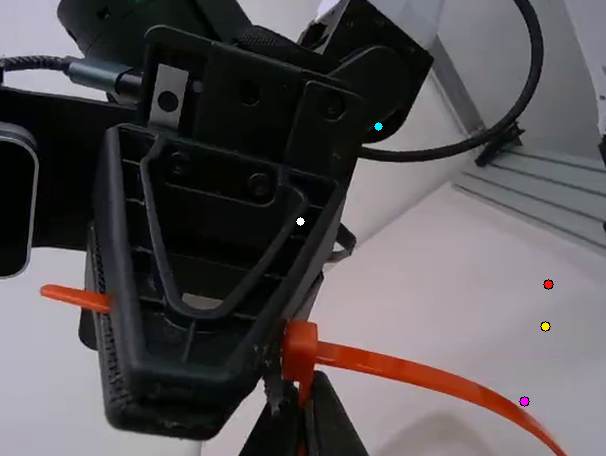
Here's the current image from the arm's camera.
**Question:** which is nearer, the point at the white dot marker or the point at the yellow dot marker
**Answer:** Should be the point at the white dot marker.

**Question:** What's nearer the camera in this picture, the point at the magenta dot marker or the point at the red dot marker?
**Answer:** The nearer one is the point at the magenta dot marker.

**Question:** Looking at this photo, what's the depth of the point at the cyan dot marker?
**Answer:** Close to 219 mm.

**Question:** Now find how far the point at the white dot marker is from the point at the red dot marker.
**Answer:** 558 mm

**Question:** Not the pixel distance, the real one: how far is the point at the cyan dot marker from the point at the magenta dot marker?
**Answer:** Around 379 mm.

